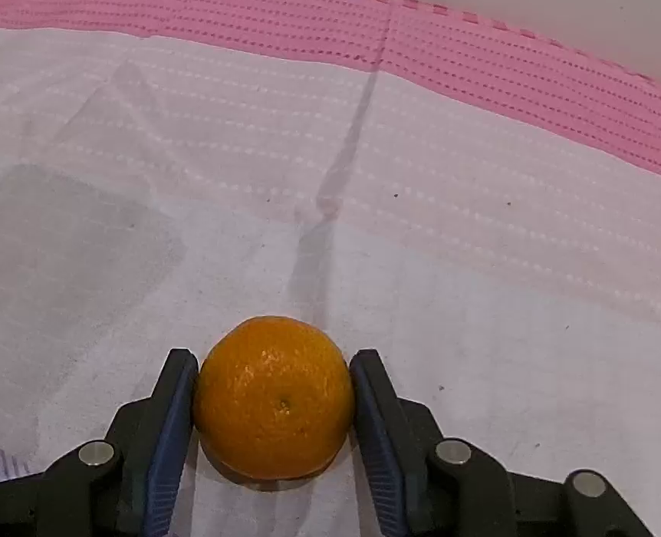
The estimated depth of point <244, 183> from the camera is 18.4 cm.
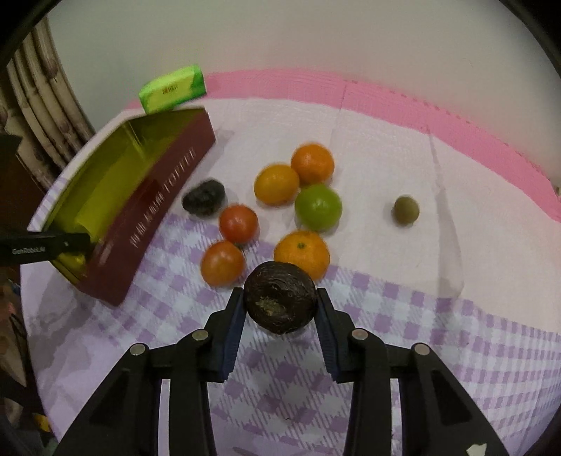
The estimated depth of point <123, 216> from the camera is 14.2 cm.
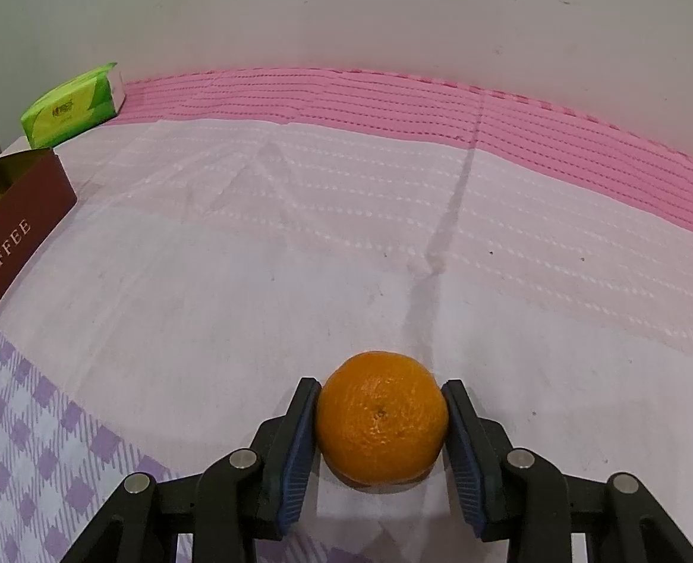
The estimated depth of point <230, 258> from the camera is 17.6 cm.
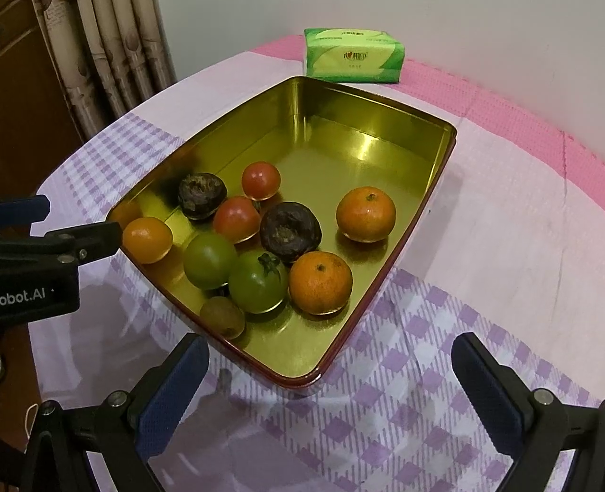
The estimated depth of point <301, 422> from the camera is 14.1 cm.
